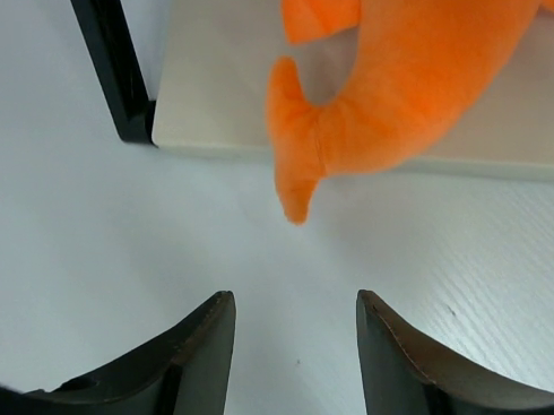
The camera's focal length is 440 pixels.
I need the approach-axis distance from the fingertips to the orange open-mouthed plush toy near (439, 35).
7.7 cm.
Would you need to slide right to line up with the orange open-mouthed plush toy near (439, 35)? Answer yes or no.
Yes
